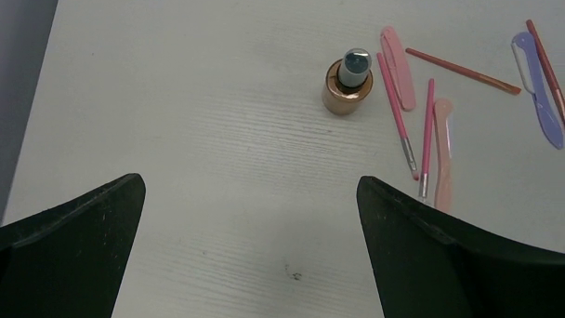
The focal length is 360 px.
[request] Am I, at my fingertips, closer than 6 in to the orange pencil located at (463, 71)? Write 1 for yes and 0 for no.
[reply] 0
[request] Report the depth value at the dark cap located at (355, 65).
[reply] Approximately 9.3 in
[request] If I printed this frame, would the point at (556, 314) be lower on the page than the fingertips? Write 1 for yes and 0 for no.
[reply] 1
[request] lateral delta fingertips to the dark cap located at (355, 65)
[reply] Right: 2.5 in
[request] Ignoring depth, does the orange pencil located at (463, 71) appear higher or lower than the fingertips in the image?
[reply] Higher
